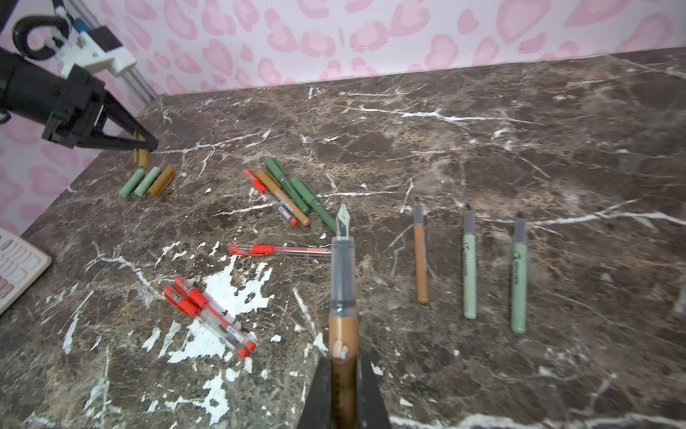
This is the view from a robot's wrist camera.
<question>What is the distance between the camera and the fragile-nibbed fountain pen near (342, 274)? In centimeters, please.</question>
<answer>About 9.6 centimeters</answer>
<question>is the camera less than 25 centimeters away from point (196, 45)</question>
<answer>No</answer>
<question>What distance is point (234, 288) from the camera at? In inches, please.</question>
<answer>About 11.7 inches</answer>
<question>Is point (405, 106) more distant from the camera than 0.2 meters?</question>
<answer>Yes</answer>
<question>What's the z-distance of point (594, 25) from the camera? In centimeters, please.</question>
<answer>About 38.2 centimeters</answer>
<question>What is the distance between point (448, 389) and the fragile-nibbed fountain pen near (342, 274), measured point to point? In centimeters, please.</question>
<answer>About 18.3 centimeters</answer>
